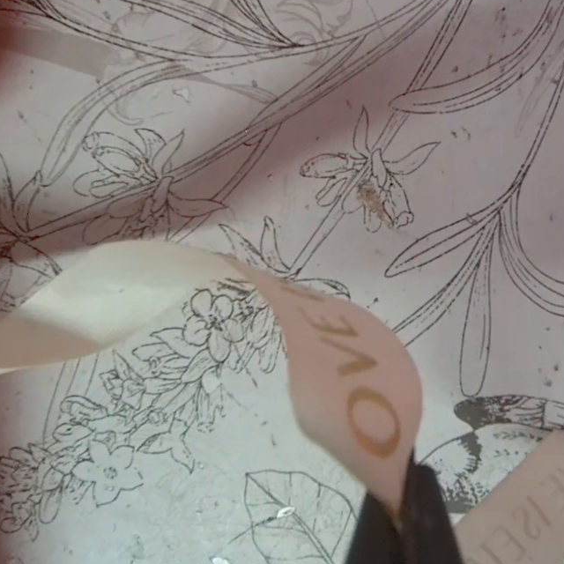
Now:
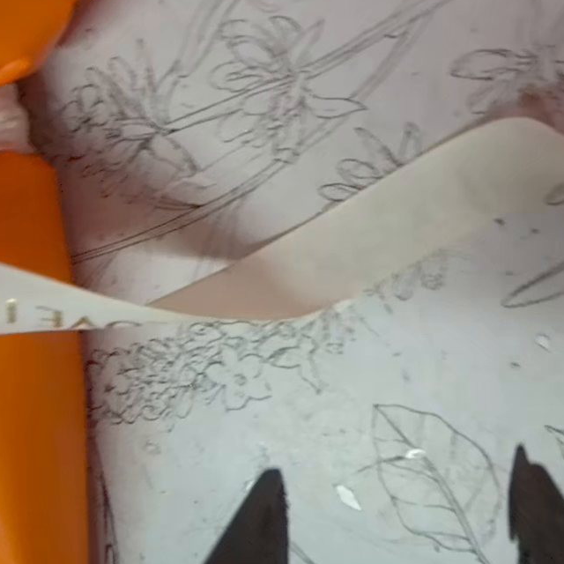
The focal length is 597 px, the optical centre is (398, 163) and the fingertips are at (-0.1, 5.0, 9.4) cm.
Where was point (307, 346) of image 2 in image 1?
[179, 429]
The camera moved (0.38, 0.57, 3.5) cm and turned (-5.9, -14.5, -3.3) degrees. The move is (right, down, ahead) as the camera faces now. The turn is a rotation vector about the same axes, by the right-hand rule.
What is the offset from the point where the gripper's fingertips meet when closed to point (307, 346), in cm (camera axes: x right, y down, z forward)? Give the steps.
Match in image 1: (179, 429)
Lens distortion: small
Corrected for the turn = (179, 429) rotated by (5.9, 14.5, 3.3) degrees = (332, 338)
Disparity in x = 332 - 307 = 25 px
Pixels from centre = 332 - 398 = -66 px
Depth = (focal length × move right - pixels from centre × move ahead) / disparity = (597 × 0.38 - (-66) × 3.5) / 25 = (226.86 - (-231)) / 25 = 457.86 / 25 = 18.3 cm
Right of the camera ≈ -2.8 cm
Down from the camera ≈ 5.3 cm
From the fingertips = (right, down, depth) - fingertips = (-2.8, 5.3, 18.3) - (-0.1, 5.0, 9.4) = (-2.7, 0.3, 8.9) cm
Between the fingers? no
